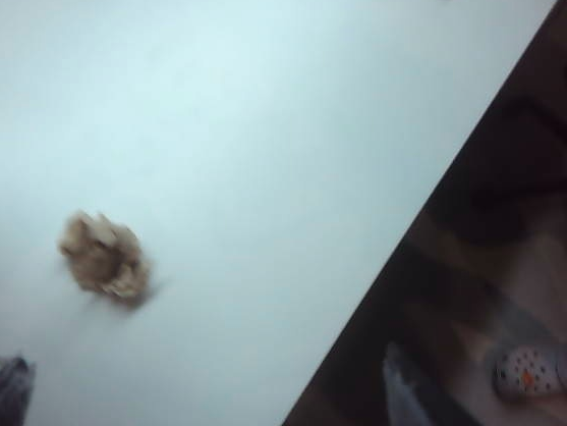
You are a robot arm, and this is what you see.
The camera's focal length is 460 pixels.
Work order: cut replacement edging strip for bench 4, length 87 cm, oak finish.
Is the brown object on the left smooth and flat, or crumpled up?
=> It is crumpled up.
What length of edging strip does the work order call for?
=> The work order calls for a length of 87 cm.
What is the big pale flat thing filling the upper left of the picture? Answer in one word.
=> Table
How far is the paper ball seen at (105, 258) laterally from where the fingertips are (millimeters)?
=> 83mm left
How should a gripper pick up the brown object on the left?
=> Gently, with a light squeeze
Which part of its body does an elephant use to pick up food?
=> Its trunk
